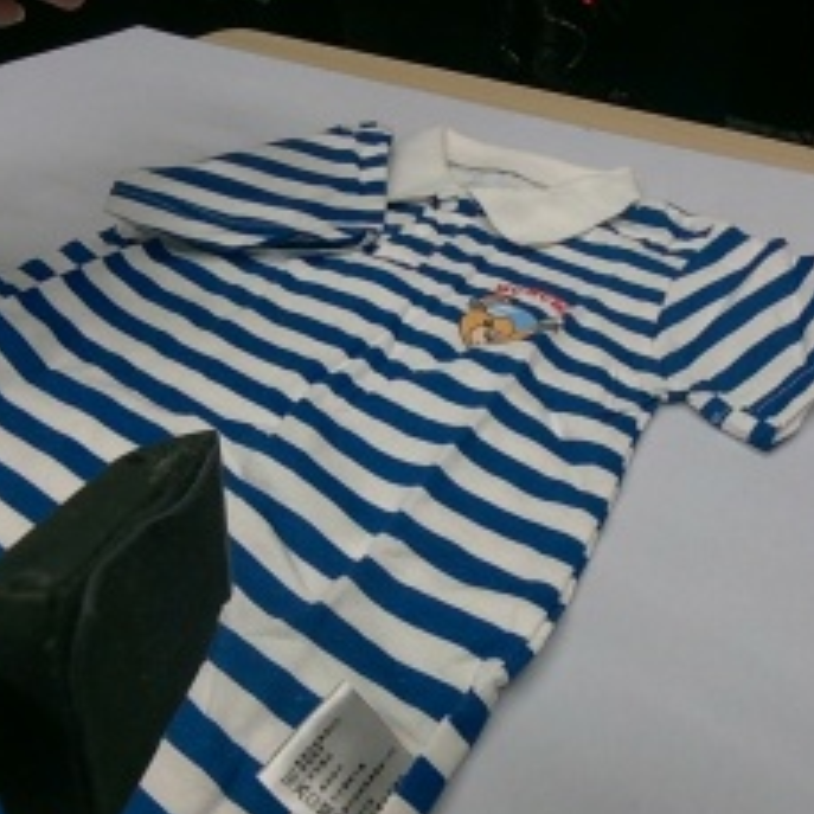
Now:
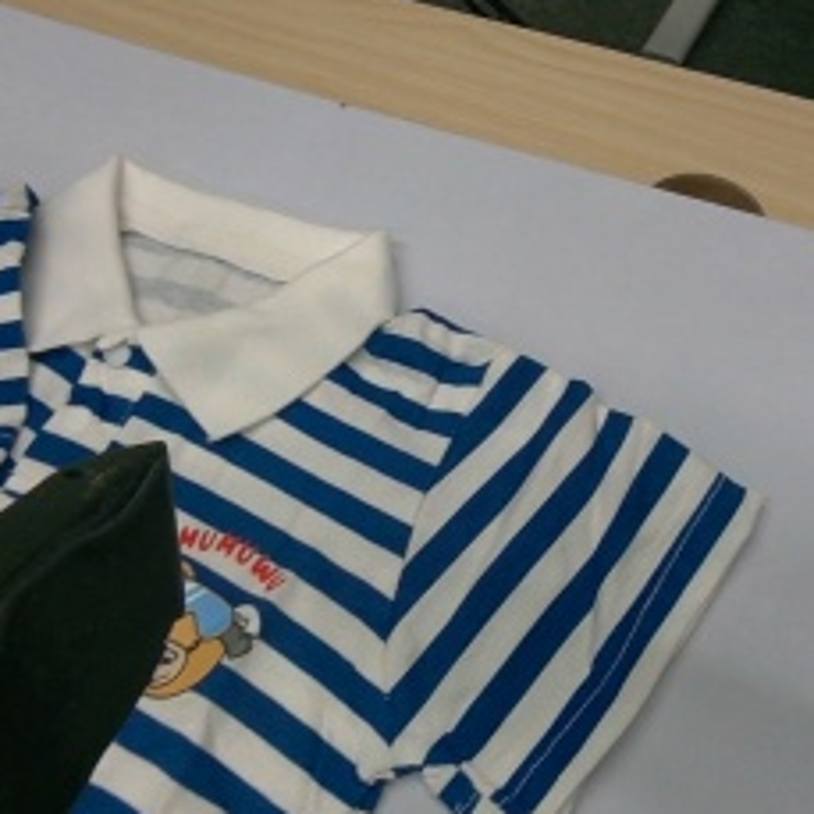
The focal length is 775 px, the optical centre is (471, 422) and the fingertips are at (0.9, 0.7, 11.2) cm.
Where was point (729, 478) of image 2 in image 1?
out of view
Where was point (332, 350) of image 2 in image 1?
[601, 212]
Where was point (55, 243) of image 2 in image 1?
[402, 157]
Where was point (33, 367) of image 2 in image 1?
[387, 209]
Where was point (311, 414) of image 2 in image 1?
[585, 244]
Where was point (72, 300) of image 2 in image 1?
[414, 181]
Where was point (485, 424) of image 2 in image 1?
[712, 256]
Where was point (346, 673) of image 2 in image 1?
[626, 350]
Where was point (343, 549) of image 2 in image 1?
[615, 300]
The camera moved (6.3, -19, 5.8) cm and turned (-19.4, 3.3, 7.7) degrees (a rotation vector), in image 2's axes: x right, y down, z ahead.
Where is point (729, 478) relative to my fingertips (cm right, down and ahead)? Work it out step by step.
Match in image 1: out of view, so can't triangulate
Depth by eye ≈ 22.3 cm
Right of the camera = (x − centre x) × depth / focal length = (729 − 471) × 22.3 / 775 = 7.4 cm
Down from the camera = (y − centre y) × depth / focal length = (478 − 422) × 22.3 / 775 = 1.6 cm
From the fingertips = (right, down, depth) − fingertips = (7.4, 1.6, 22.3) − (0.9, 0.7, 11.2) = (6.5, 0.9, 11.1) cm
Would the fingertips close on that exact spot? no
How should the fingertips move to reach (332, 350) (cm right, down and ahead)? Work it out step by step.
Match in image 1: (601, 212)
Lens distortion: small
With the camera's turn undone = (601, 212) rotated by (19.4, -3.3, -7.7) degrees = (520, -124)
Shift in y = -124 − 350 = -474 px
Pixels from centre = -124 − 422 = -546 px
Depth = (focal length × move down − pixels from centre × move ahead) / shift = (775 × (-19) − (-546) × 5.8) / (-474) = (-14725 − (-3166.8)) / (-474) = -11558.2 / (-474) = 24.4 cm
Right of the camera = (x − centre x) × depth / focal length = (332 − 471) × 24.4 / 775 = -4.4 cm
Down from the camera = (y − centre y) × depth / focal length = (350 − 422) × 24.4 / 775 = -2.3 cm
From the fingertips = (right, down, depth) − fingertips = (-4.4, -2.3, 24.4) − (0.9, 0.7, 11.2) = (-5.3, -3.0, 13.2) cm
Would the fingertips close on that exact spot? no
